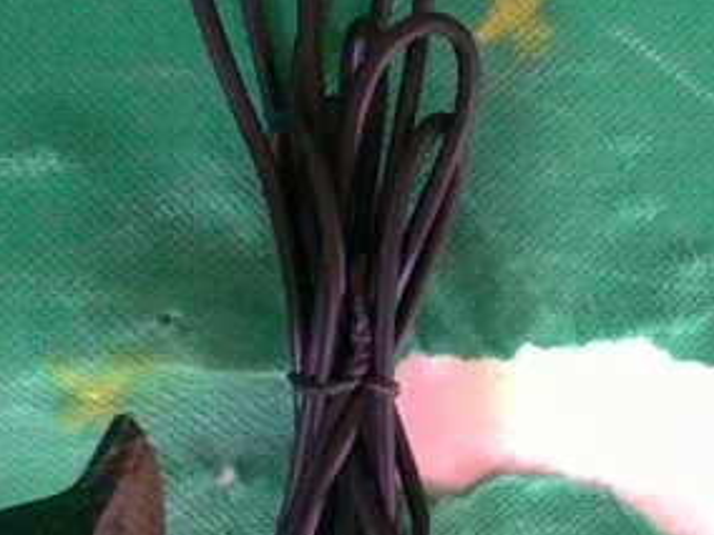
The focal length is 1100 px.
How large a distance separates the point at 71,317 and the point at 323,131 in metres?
0.049

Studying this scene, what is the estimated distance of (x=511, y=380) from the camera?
182 millimetres

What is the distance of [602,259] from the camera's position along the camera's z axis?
0.181 m

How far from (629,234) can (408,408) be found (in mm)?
47

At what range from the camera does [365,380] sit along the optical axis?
16.7 cm

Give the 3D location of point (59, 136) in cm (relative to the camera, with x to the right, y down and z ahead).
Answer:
(-4.5, -2.0, 17.3)

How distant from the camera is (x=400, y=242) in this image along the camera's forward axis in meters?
0.169

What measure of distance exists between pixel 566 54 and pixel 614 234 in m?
0.030

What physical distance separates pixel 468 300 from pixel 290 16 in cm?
5.2

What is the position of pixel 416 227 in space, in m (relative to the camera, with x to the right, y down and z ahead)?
(0.009, -0.006, 0.171)

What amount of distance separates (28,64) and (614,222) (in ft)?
0.311

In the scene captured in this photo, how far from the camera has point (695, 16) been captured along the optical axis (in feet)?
0.586

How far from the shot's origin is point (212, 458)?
17.9 centimetres

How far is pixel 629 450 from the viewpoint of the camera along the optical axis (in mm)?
184

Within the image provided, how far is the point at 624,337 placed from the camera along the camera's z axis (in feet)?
0.598

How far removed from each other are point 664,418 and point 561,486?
21 millimetres

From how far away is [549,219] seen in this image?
0.589 ft

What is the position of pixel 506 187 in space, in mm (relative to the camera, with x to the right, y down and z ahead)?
(24, -13, 179)
